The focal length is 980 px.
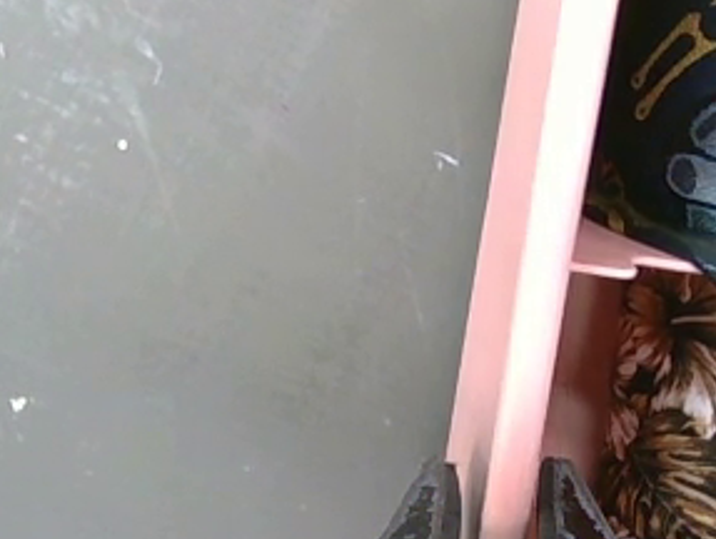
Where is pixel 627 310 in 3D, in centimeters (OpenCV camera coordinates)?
(5.3, 0.8, 18.6)

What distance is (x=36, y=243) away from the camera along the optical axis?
0.195 metres

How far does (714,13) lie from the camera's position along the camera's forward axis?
0.153 meters

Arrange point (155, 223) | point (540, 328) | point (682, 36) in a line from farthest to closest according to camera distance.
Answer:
point (155, 223) > point (682, 36) > point (540, 328)

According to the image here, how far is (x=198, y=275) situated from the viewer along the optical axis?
19.6 centimetres

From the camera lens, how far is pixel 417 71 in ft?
0.608

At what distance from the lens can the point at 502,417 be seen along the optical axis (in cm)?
11.2

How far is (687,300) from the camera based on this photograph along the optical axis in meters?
0.170

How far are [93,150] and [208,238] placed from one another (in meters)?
0.025

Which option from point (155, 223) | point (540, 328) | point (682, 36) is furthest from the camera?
point (155, 223)

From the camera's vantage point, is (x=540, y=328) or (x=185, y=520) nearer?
(x=540, y=328)

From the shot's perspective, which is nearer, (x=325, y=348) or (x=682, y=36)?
(x=682, y=36)

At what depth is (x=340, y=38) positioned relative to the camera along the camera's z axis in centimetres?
18.5

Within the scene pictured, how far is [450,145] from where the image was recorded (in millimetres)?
189

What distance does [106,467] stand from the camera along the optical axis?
0.206m

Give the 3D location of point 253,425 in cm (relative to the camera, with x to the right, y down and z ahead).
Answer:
(-2.1, 3.2, 20.3)

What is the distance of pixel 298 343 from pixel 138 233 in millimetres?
36

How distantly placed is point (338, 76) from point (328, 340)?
5.1cm

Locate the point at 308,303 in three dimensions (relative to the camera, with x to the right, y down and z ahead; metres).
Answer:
(-0.009, 0.007, 0.197)

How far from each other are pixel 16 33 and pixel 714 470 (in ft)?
0.474

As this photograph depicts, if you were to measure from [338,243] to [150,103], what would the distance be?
4.1 cm

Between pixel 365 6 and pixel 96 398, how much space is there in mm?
92

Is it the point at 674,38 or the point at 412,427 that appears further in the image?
the point at 412,427
